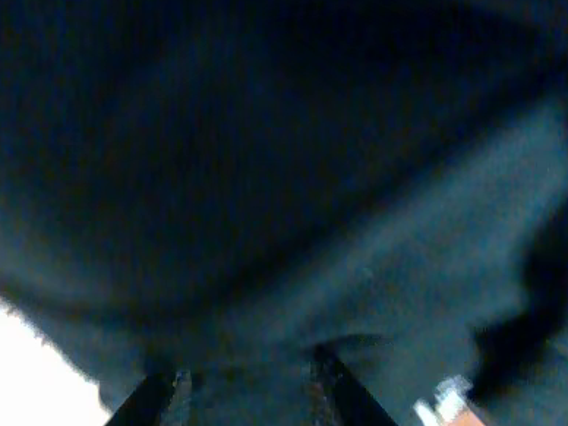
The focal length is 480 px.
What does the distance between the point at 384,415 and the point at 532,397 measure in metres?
0.132

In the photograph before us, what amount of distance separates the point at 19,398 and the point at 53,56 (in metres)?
0.103

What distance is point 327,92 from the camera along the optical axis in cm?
11.2

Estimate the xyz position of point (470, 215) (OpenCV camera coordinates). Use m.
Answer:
(0.050, 0.001, 0.130)

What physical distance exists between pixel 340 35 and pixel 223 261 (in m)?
0.059

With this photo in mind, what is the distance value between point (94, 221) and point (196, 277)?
2.7 centimetres

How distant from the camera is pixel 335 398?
7.2 cm

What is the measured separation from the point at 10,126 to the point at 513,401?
0.584 feet

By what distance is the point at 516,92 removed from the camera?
4.90 inches

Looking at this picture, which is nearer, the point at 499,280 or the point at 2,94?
the point at 2,94

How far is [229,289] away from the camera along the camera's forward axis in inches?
4.40

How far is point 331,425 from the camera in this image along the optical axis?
0.241ft

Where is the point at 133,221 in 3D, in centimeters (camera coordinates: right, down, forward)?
(-3.5, 0.2, 10.8)

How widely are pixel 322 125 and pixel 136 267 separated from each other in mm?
55

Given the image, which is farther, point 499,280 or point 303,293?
point 499,280

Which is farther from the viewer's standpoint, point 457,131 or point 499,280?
point 499,280

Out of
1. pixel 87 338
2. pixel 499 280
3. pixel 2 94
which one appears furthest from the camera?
pixel 499 280

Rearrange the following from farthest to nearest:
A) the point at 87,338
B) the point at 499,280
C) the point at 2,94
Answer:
the point at 499,280
the point at 87,338
the point at 2,94

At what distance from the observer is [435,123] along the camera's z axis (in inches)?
4.62

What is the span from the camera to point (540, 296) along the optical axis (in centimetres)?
16.2

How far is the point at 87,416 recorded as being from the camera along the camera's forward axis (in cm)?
15.0

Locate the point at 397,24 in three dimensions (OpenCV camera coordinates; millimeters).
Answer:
(27, -45, 115)

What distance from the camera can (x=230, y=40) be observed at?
103 mm
